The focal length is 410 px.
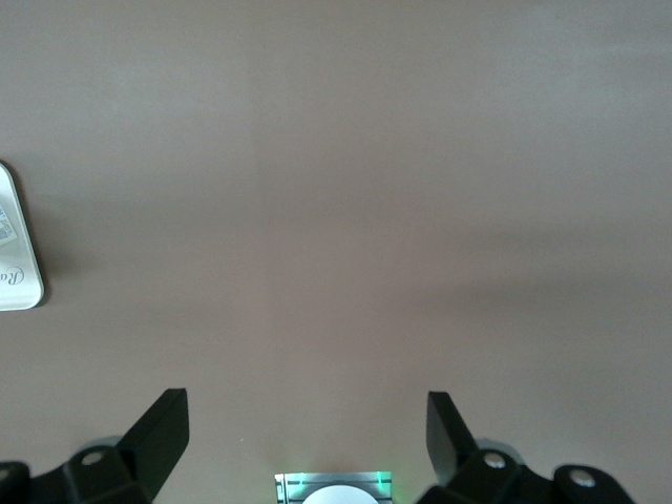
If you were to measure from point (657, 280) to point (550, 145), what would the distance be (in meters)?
0.26

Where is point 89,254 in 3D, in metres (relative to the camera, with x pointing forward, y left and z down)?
(0.584, 0.361, 0.001)

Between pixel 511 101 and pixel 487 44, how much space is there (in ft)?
0.25

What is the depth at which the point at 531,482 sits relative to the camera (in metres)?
0.10

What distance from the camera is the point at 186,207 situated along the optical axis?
0.56 m

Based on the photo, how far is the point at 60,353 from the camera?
629mm

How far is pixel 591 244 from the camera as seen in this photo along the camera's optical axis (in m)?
0.57

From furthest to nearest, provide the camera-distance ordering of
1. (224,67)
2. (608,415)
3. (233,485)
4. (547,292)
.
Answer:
(233,485), (608,415), (547,292), (224,67)

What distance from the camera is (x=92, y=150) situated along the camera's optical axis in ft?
1.78

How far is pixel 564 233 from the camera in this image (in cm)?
56.6

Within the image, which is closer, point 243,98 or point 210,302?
point 243,98

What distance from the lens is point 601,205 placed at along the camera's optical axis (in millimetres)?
554

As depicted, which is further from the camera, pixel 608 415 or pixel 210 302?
pixel 608 415

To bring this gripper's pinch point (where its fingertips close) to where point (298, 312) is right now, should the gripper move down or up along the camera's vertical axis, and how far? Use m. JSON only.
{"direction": "down", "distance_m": 0.027}

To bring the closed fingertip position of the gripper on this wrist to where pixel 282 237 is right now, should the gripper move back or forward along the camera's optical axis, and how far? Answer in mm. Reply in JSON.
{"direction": "forward", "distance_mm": 409}

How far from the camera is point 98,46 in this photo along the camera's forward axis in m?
0.51

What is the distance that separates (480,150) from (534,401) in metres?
0.41

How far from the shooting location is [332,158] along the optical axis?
542mm

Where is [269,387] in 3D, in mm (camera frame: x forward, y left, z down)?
(641, 110, 212)

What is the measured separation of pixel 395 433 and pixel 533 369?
0.24m

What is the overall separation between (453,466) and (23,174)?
2.171 ft

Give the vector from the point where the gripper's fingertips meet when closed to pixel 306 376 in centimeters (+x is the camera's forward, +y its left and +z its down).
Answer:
(47.0, 4.0, 13.2)

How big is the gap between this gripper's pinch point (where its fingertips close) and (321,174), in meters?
0.42

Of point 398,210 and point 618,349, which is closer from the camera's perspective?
point 398,210

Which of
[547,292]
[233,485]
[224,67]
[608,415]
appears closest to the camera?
[224,67]

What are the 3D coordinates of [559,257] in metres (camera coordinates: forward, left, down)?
(0.575, -0.314, 0.006)

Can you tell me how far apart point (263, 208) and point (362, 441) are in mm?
412
